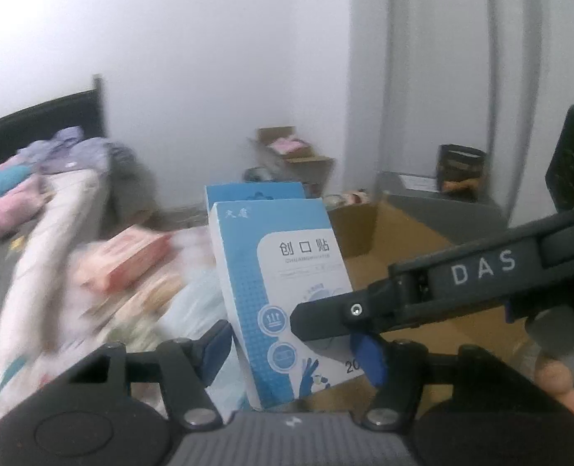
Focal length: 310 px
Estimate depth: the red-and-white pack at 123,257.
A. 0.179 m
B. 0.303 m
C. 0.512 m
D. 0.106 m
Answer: C
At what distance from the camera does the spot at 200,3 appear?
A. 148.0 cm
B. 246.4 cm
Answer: A
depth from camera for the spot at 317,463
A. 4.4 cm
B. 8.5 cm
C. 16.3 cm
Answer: A
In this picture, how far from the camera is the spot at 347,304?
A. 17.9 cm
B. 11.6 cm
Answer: B
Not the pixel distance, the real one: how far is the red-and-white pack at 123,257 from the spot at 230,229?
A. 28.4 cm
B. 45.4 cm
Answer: B
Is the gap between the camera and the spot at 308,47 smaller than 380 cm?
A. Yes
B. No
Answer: A
